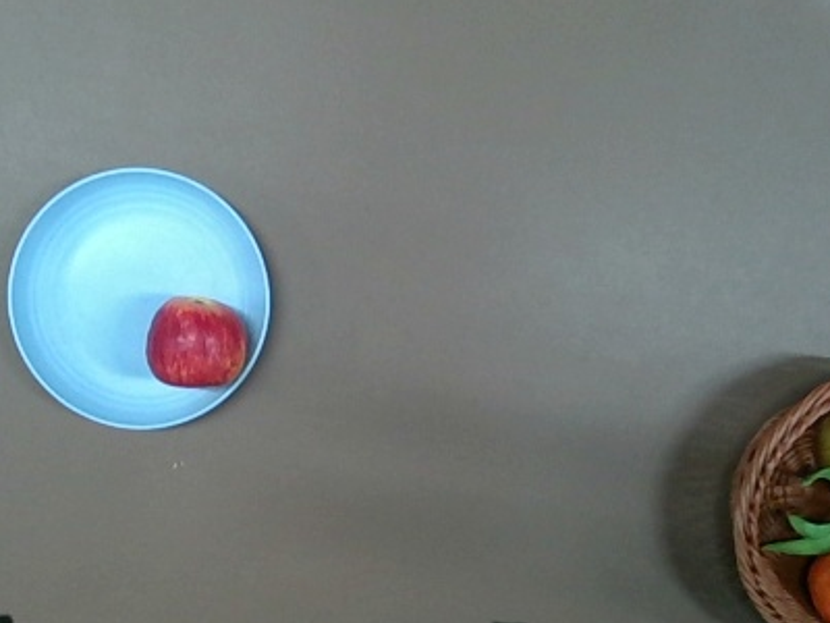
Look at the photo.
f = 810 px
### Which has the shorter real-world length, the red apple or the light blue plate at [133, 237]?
The red apple

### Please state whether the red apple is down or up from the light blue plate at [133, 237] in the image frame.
Down

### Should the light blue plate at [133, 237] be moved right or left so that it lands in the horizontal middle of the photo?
Right

